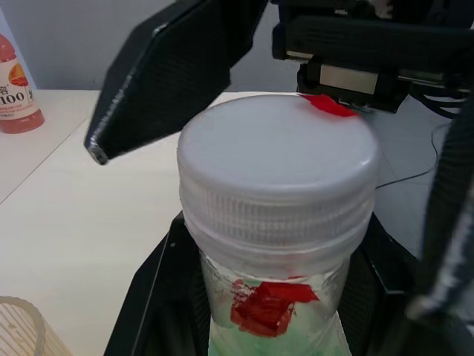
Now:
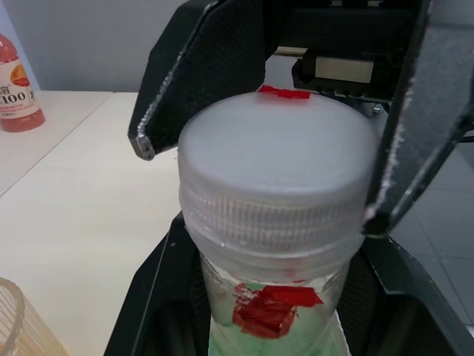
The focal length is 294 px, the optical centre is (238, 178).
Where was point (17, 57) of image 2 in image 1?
[15, 56]
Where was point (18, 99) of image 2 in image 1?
[16, 100]
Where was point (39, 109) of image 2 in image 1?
[38, 109]
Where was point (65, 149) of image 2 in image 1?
[66, 150]
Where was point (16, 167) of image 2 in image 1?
[17, 170]
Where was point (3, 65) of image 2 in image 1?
[1, 64]
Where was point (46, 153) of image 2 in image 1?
[47, 155]
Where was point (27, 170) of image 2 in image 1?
[29, 173]
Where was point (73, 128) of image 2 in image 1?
[73, 129]
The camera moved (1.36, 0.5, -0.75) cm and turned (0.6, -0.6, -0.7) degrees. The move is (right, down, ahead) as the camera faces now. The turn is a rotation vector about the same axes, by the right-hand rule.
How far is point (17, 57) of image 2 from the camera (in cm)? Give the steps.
Match in image 1: (15, 56)
Lens distortion: small
With the camera's turn undone = (15, 56) rotated by (-0.6, 0.6, 0.7) degrees = (22, 58)
Parallax in x = 22 − 17 = 5 px, too small to triangulate
Estimated depth ≈ 43.8 cm
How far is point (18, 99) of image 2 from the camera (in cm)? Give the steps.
Match in image 1: (16, 100)
Lens distortion: small
With the camera's turn undone = (16, 100) rotated by (-0.6, 0.6, 0.7) degrees = (22, 101)
Parallax in x = 22 − 18 = 4 px, too small to triangulate
Estimated depth ≈ 44.1 cm
